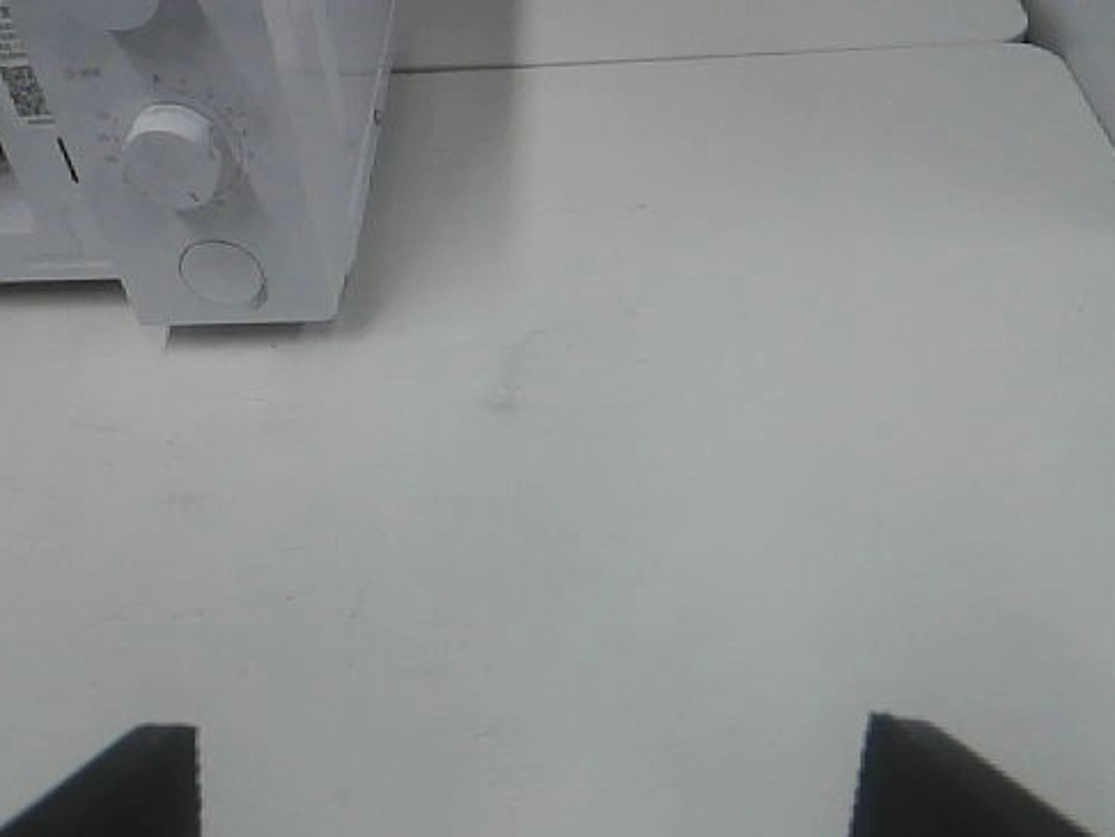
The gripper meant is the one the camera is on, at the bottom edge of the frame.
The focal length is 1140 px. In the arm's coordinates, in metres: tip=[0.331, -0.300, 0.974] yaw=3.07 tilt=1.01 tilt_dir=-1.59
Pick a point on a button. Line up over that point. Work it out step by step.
Button: at (219, 276)
Going straight down, the gripper lands: below the picture
Error right in the picture ≈ -0.142 m
Error up in the picture ≈ 0.336 m
Picture right, in the arm's axes = (cos(yaw), sin(yaw)) = (cos(3.07), sin(3.07)) = (-0.997, 0.072)
Picture up, in the arm's axes = (-sin(yaw), cos(yaw)) = (-0.072, -0.997)
Move = error right × picture right + error up × picture up = -0.142 × (-0.997, 0.072) + 0.336 × (-0.072, -0.997) = (0.117, -0.345) m
Target = tip + move = (0.331, -0.300) + (0.117, -0.345) = (0.448, -0.645) m
Length of the move = √(0.117² + (-0.345)²) = 0.364 m
Lined up already (within 0.02 m)? 0.364 ≥ 0.02, so no
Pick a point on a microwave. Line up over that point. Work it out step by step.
Microwave: at (283, 136)
Going straight down, the gripper lands: below the picture
Error right in the picture ≈ -0.099 m
Error up in the picture ≈ 0.339 m
Picture right, in the arm's axes = (cos(yaw), sin(yaw)) = (cos(3.07), sin(3.07)) = (-0.997, 0.072)
Picture up, in the arm's axes = (-sin(yaw), cos(yaw)) = (-0.072, -0.997)
Move = error right × picture right + error up × picture up = -0.099 × (-0.997, 0.072) + 0.339 × (-0.072, -0.997) = (0.074, -0.345) m
Target = tip + move = (0.331, -0.300) + (0.074, -0.345) = (0.405, -0.645) m
Length of the move = √(0.074² + (-0.345)²) = 0.353 m
Lined up already (within 0.02 m)? 0.353 ≥ 0.02, so no
